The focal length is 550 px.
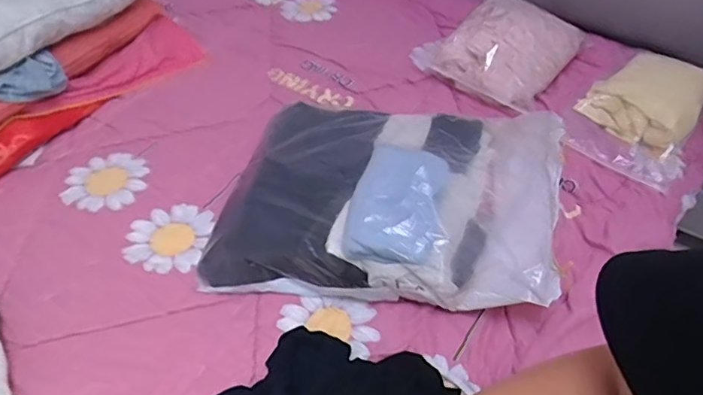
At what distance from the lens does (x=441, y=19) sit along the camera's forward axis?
1459 millimetres

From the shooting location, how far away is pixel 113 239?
3.657 feet

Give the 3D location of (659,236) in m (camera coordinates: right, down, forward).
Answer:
(0.598, 0.076, 1.025)

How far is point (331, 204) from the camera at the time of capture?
0.979 meters

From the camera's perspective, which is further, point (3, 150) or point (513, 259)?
point (3, 150)

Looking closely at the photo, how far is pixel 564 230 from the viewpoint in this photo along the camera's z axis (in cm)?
103.2

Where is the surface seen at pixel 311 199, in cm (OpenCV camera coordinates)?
(-6.8, 0.3, 99.3)

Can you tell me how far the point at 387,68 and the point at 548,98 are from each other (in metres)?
0.395

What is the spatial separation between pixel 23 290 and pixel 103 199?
225 millimetres

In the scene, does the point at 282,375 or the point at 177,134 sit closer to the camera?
the point at 282,375

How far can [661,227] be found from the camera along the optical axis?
3.411 feet

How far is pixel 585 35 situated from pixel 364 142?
64.5cm

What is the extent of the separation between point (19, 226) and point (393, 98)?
83.2cm

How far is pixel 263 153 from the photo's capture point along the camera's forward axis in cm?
112.8

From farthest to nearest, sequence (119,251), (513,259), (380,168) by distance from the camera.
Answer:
(119,251) > (380,168) > (513,259)

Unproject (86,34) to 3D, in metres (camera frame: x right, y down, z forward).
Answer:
(-0.624, -0.384, 1.376)

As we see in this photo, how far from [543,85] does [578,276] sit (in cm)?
48.6

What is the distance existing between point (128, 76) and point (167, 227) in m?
0.499

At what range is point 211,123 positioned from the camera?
1.299m

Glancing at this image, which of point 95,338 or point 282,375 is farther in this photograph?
point 95,338

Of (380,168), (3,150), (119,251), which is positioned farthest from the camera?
(3,150)

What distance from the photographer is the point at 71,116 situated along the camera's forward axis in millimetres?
1333

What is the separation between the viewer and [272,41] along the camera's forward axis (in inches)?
58.60
